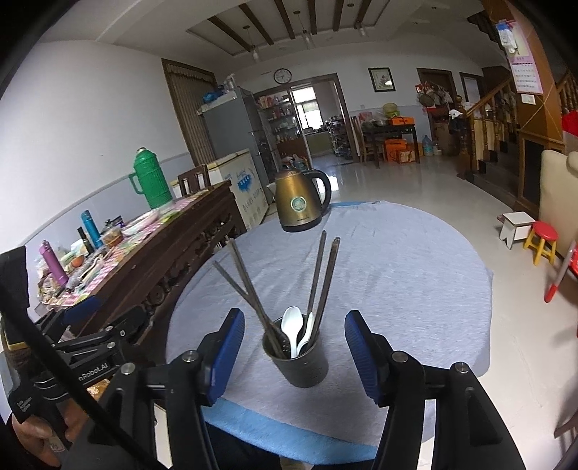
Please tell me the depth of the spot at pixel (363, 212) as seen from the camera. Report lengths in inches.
30.6 in

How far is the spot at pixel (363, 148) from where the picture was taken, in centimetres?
392.4 cm

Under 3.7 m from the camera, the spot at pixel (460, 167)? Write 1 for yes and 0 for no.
1

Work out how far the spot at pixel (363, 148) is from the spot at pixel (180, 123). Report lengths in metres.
3.376 m

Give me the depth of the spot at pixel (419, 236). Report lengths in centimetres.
55.3 cm

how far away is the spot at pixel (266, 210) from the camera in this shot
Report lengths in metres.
2.881 m

